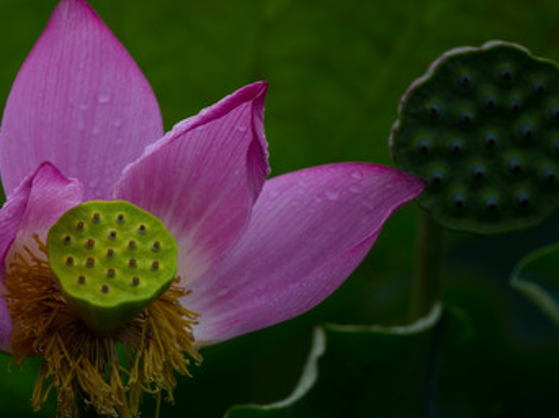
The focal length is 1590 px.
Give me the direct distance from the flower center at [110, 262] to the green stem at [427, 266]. Taking depth into account, the flower center at [110, 262] and the green stem at [427, 266] are 175 millimeters apart.
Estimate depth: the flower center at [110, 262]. In this image, the depth of the flower center at [110, 262] is roughly 525 millimeters.
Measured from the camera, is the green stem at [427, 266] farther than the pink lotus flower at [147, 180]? yep
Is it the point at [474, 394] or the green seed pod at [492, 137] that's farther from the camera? Of the point at [474, 394] and the green seed pod at [492, 137], the more distant from the viewpoint is the point at [474, 394].
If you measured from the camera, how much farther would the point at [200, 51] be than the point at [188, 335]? In this image, the point at [200, 51] is behind the point at [188, 335] by roughly 224 millimeters.
